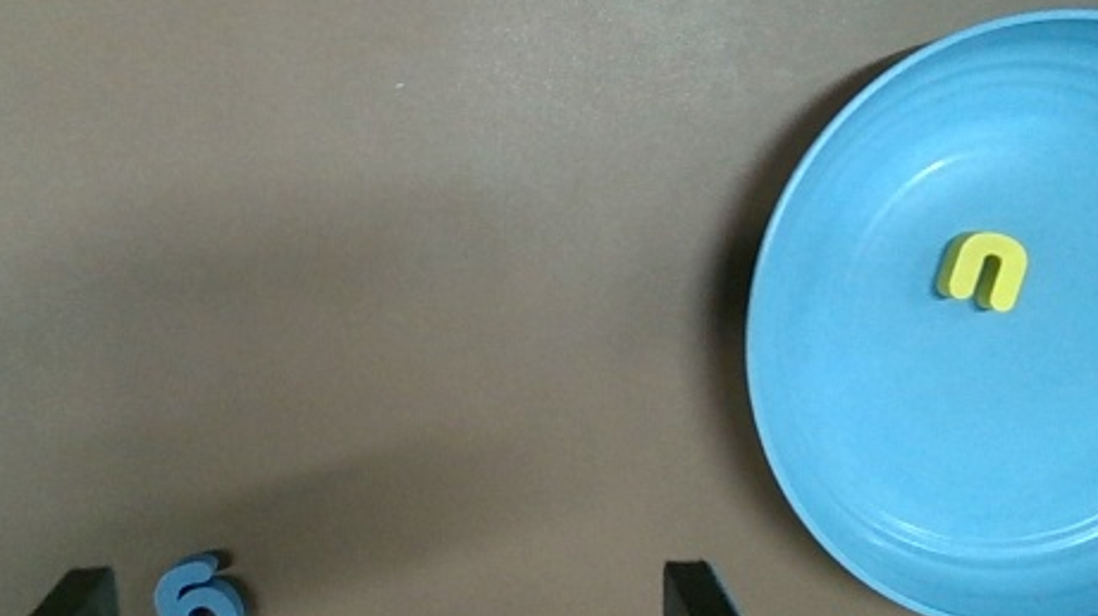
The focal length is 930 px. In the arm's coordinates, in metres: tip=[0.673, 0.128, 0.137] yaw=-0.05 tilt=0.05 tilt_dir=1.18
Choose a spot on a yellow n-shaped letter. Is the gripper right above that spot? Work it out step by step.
Yellow n-shaped letter: at (987, 261)
Where the gripper would land: (410, 390)
Error right in the image ≈ 0.189 m
Error up in the image ≈ 0.041 m
Image right, in the arm's axes = (cos(yaw), sin(yaw)) = (cos(-0.05), sin(-0.05)) = (0.999, -0.050)
Image up, in the arm's axes = (-sin(yaw), cos(yaw)) = (0.050, 0.999)
Move = error right × image right + error up × image up = 0.189 × (0.999, -0.050) + 0.041 × (0.050, 0.999) = (0.191, 0.032) m
Target = tip + move = (0.673, 0.128) + (0.191, 0.032) = (0.864, 0.160) m
Length of the move = √(0.191² + 0.032²) = 0.194 m
Lined up (within 0.02 m)? 0.194 ≥ 0.02, so no
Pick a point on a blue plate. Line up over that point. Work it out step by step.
Blue plate: at (1003, 469)
Where the gripper would land: (410, 390)
Error right in the image ≈ 0.198 m
Error up in the image ≈ -0.029 m
Image right, in the arm's axes = (cos(yaw), sin(yaw)) = (cos(-0.05), sin(-0.05)) = (0.999, -0.050)
Image up, in the arm's axes = (-sin(yaw), cos(yaw)) = (0.050, 0.999)
Move = error right × image right + error up × image up = 0.198 × (0.999, -0.050) + (-0.029) × (0.050, 0.999) = (0.196, -0.039) m
Target = tip + move = (0.673, 0.128) + (0.196, -0.039) = (0.869, 0.089) m
Length of the move = √(0.196² + (-0.039)²) = 0.200 m
Lined up already (within 0.02 m)? 0.200 ≥ 0.02, so no
